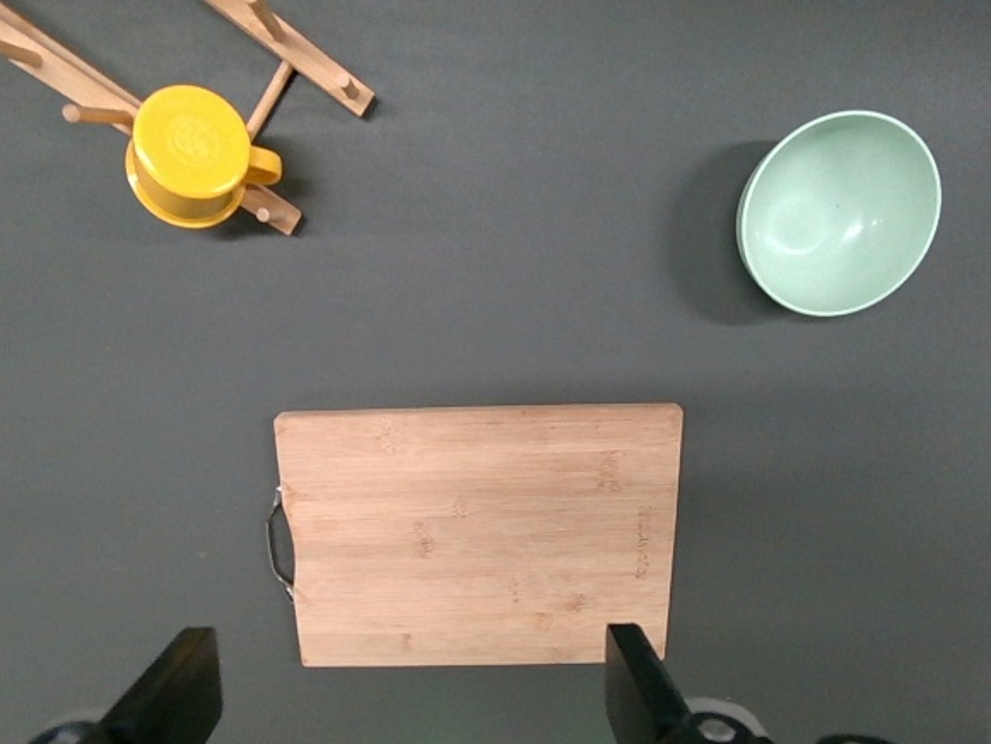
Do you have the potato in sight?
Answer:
No.
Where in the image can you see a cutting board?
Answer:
x=477, y=532
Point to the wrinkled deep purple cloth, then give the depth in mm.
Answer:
No wrinkled deep purple cloth in view.
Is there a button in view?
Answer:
No.
